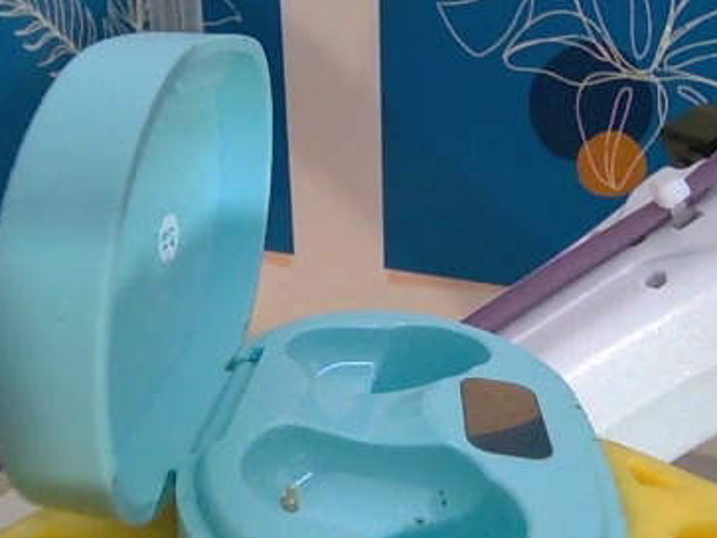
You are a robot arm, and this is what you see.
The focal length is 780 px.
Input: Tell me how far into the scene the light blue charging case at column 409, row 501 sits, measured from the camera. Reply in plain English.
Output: Looks like 0.07 m.
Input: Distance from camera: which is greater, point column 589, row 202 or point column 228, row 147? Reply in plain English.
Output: The farther one is point column 589, row 202.
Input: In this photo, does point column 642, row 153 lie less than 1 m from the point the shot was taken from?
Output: yes
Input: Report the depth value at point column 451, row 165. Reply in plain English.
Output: 0.76 m or so.
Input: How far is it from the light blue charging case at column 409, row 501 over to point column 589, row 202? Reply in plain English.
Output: Best guess: 0.67 m.
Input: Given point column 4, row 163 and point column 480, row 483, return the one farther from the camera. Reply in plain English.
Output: It's point column 4, row 163.
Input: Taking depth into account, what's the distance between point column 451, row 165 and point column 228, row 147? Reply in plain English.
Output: Roughly 0.68 m.
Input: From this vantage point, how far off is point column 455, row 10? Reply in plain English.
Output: It's about 0.70 m away.
